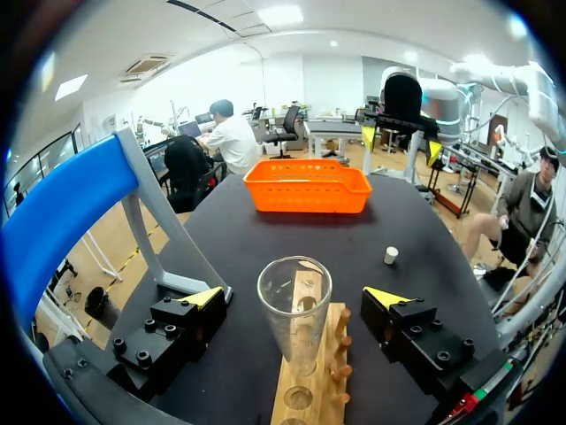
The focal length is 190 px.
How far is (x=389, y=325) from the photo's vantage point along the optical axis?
64 millimetres

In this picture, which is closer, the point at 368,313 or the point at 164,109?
the point at 368,313

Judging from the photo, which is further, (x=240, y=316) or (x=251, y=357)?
(x=240, y=316)

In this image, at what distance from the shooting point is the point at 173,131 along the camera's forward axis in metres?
2.045

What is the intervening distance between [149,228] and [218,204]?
76.85 inches

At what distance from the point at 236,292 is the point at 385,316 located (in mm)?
258

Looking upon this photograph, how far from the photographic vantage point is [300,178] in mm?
534

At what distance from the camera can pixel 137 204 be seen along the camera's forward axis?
18.7 centimetres

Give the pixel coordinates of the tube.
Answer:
(295, 332)

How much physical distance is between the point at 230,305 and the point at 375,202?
0.431 meters

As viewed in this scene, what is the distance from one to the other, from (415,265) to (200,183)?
1191 mm

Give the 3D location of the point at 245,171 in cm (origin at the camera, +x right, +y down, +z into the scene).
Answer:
(-44.8, -48.4, 172.7)

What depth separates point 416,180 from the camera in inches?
80.98

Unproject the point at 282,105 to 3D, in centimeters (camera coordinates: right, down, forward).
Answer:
(-22.6, -277.7, 389.0)

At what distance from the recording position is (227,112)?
1.434 meters

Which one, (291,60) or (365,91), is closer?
(291,60)

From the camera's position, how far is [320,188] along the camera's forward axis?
0.394 metres

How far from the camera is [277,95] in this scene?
13.642 ft

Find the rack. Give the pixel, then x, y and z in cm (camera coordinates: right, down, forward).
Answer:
(311, 376), at (2.2, 17.3, 15.7)
